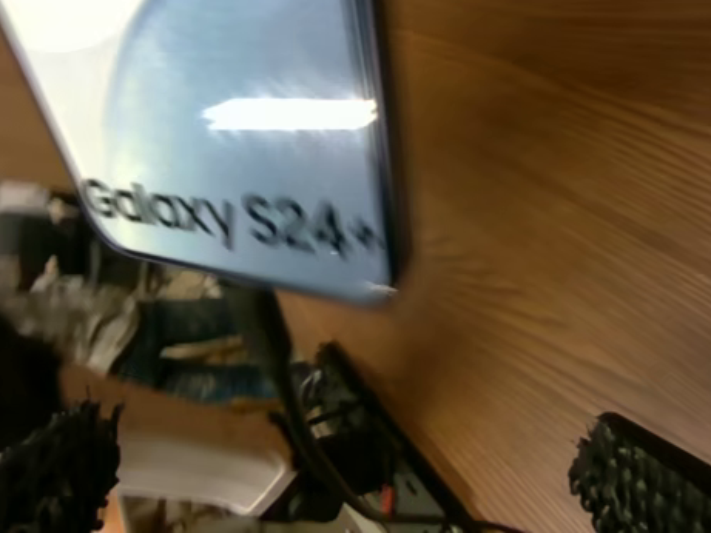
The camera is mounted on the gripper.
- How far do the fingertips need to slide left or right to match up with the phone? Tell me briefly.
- 1.6 centimetres left, more or less.
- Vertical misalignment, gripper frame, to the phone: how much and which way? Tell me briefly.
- About 5.2 centimetres up.
